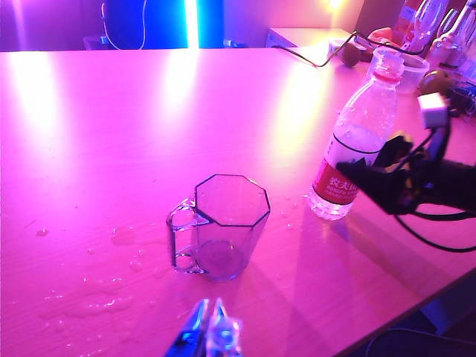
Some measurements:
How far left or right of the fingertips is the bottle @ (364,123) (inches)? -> right: 6.0
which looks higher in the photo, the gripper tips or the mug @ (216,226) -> The mug @ (216,226).
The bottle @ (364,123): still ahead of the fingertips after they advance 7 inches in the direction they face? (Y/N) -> Y.
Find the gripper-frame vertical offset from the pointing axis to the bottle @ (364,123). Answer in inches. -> down: 2.3
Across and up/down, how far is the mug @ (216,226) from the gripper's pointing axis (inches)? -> left: 0.8, then down: 4.5
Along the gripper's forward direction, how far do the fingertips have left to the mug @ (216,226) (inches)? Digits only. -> 7.6
